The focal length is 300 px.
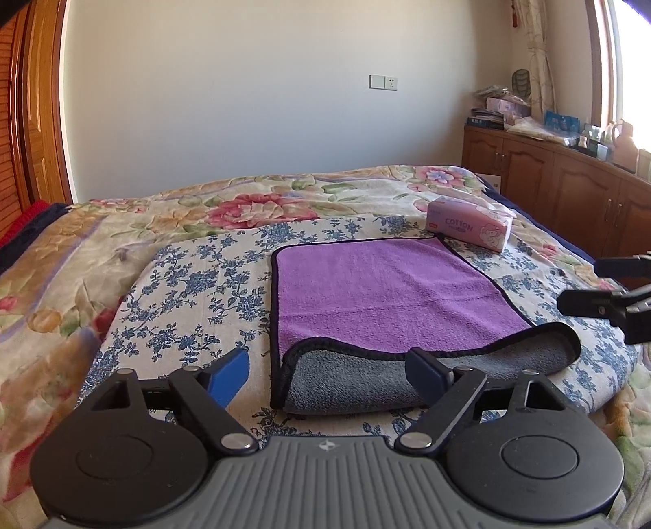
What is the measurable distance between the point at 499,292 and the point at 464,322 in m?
0.088

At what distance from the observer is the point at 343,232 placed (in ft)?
1.748

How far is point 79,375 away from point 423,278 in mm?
444

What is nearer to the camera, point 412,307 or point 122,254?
point 412,307

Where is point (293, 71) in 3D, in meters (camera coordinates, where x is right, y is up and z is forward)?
(-0.188, 1.118, 1.323)

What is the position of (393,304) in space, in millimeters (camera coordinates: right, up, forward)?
(72, -25, 332)

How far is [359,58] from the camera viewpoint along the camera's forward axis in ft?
4.387

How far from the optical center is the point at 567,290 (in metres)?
0.154

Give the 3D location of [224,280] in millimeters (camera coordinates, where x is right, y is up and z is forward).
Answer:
(-139, 3, 389)

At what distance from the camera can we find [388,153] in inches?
65.81

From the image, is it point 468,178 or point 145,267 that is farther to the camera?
point 468,178

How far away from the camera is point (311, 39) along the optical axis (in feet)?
4.048

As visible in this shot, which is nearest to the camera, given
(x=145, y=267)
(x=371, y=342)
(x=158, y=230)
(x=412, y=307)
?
(x=371, y=342)

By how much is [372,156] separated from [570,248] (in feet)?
4.337

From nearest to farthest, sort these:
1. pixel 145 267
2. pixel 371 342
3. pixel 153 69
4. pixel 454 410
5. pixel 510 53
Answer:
pixel 454 410 < pixel 371 342 < pixel 145 267 < pixel 153 69 < pixel 510 53

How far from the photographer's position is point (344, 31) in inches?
48.70

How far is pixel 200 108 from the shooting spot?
4.321 feet

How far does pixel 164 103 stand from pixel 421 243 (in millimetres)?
1569

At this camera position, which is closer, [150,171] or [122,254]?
[122,254]

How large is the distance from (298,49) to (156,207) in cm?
119.3

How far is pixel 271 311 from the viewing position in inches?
12.67

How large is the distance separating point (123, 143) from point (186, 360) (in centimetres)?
168.3

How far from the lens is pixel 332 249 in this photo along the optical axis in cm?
46.2
